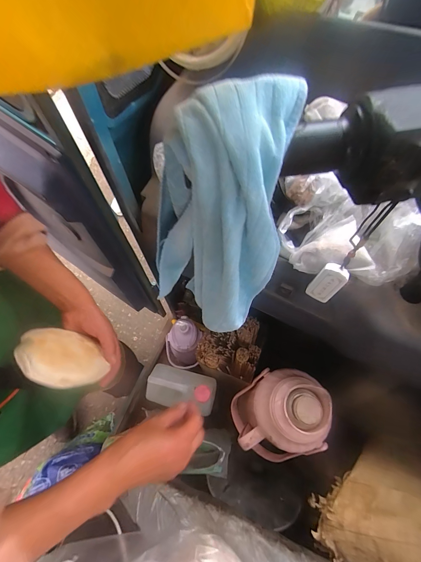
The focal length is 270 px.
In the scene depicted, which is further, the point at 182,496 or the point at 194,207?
the point at 182,496

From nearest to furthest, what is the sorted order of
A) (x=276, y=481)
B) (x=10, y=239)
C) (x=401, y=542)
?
(x=10, y=239)
(x=401, y=542)
(x=276, y=481)

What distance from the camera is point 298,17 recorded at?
0.305 m

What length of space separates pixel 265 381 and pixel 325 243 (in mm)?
317

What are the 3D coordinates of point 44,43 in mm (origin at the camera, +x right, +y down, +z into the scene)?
(-94, -134, 153)

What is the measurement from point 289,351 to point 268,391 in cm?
27.4

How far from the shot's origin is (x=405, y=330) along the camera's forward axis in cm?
33.1

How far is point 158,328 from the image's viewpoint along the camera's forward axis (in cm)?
114.2

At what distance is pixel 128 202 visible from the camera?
394 mm

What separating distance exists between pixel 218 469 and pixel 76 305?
0.402 meters

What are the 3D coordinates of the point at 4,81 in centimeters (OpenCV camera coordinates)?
(-12.0, -11.7, 15.9)

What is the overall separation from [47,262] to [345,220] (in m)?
0.409

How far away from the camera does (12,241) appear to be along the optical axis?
1.126 feet

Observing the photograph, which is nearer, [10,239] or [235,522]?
[10,239]

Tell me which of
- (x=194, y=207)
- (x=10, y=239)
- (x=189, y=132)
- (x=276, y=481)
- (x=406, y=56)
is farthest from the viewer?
(x=276, y=481)

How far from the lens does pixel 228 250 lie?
21.1cm

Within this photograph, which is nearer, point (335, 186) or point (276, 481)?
point (335, 186)

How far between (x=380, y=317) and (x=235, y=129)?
12.03 inches

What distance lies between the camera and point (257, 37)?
364 mm

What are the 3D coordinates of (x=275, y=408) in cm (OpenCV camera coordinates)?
(11.2, 22.1, 47.2)

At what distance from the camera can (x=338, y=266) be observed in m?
0.320

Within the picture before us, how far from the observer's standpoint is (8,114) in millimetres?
329

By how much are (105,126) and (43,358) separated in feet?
0.948
